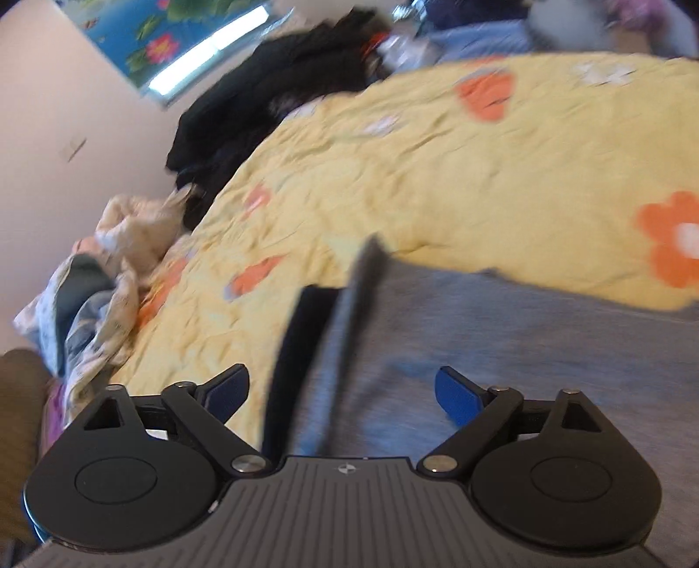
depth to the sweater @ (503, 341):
7.1 inches
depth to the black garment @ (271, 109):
27.6 inches
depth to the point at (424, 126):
14.5 inches
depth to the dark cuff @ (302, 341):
9.0 inches
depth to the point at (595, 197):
7.6 inches
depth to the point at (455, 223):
10.2 inches
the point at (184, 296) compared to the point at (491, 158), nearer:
the point at (491, 158)
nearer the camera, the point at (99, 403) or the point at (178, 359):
the point at (99, 403)
